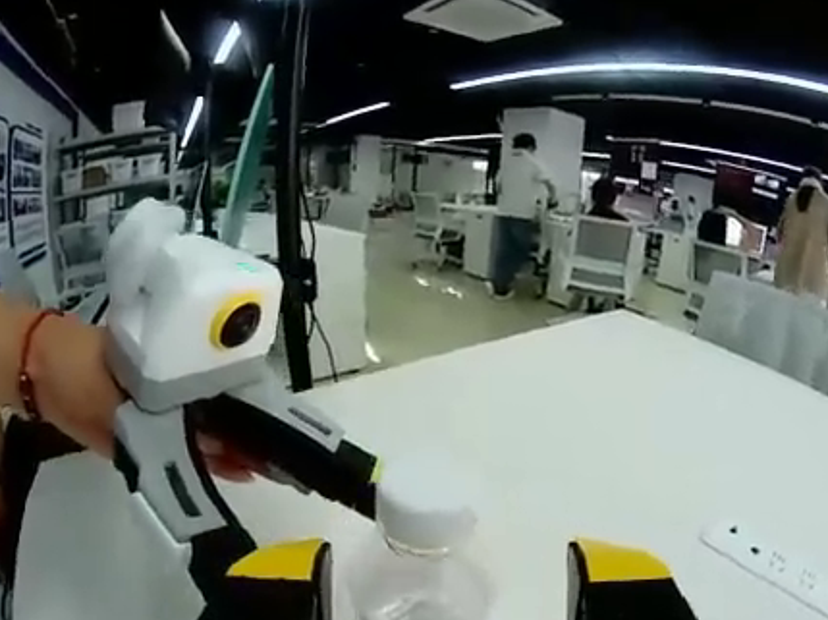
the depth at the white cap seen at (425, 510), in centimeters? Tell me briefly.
That's 11.1cm.

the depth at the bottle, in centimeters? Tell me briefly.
That's 12.1cm.

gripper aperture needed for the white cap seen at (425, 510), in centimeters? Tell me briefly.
About 2.8cm across.

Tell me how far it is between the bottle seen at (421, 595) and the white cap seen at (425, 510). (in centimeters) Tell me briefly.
That's roughly 3.8cm.

